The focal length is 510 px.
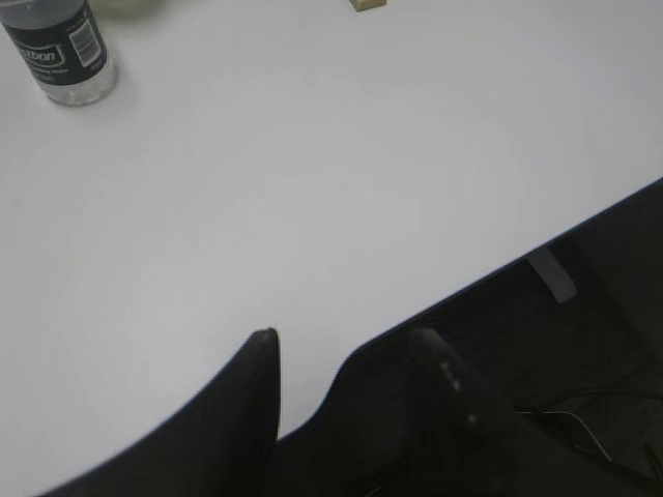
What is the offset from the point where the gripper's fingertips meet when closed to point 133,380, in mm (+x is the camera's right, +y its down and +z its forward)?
(-122, 60, 192)

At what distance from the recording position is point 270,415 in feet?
0.351

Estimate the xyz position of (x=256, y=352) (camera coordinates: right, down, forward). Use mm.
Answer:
(-15, 25, 104)

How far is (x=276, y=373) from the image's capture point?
0.365ft

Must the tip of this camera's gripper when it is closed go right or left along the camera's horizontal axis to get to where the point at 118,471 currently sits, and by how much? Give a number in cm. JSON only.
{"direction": "left", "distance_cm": 3.0}

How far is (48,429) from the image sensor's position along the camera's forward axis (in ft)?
0.971

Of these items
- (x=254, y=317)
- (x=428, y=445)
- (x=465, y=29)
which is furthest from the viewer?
(x=465, y=29)

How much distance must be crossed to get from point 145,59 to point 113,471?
428mm

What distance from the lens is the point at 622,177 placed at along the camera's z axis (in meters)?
0.415

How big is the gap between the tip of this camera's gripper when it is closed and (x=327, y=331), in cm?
21.9

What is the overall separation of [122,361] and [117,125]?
18.6 cm

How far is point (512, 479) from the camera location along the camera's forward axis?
0.064 meters

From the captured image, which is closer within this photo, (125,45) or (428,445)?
(428,445)

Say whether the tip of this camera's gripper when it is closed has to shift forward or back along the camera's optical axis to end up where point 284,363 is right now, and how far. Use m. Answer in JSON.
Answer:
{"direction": "forward", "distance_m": 0.204}

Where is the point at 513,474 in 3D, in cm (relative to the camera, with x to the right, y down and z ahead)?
(2.3, 3.1, 6.5)

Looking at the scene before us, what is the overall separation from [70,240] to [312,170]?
177 millimetres

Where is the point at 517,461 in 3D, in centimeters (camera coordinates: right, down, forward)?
(2.5, 3.1, 6.9)

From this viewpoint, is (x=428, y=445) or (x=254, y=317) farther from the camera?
(x=254, y=317)

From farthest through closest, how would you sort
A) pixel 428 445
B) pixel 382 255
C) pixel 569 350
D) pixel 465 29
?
pixel 569 350 > pixel 465 29 > pixel 382 255 > pixel 428 445

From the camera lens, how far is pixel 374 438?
941 mm

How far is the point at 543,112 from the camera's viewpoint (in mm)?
443

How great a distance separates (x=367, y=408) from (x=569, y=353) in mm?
439

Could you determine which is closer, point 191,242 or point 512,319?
point 191,242

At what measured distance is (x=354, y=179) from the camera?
1.294 ft

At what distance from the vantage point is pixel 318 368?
0.325m

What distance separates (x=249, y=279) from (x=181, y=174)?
0.100 m

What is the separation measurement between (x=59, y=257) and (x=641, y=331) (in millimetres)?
1144
